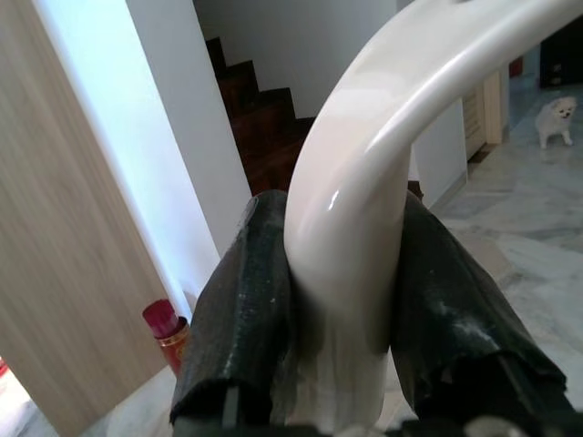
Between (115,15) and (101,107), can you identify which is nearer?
(115,15)

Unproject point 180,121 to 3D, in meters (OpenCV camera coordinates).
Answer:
(-0.241, -0.193, 0.773)

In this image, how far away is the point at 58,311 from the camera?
39.08 inches

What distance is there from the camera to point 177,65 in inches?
30.15

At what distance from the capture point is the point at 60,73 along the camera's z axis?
37.87 inches

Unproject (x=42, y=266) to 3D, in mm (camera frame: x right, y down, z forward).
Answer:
(-674, 147, 961)

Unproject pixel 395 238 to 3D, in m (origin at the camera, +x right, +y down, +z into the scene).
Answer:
(0.017, 0.004, 0.060)

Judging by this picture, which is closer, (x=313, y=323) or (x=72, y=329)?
(x=313, y=323)

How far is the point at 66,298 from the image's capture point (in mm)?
1005

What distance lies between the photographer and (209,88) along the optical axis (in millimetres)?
811

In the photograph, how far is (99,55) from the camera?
81.8cm

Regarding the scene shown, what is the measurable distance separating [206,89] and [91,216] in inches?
21.10

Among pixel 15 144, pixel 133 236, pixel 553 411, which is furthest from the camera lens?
pixel 133 236

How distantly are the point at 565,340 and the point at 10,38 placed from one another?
5.170 feet

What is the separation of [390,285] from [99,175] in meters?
1.148

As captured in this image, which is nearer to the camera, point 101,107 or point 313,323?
point 313,323

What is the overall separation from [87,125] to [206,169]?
1.516ft

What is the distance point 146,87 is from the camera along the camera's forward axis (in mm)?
768

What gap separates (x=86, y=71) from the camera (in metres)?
0.893

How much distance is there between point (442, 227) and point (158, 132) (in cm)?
82.4

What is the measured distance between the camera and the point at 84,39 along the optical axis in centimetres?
83.0

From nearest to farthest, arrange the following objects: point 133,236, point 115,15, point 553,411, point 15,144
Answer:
1. point 553,411
2. point 115,15
3. point 15,144
4. point 133,236

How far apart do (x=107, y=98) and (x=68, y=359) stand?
2.401 ft
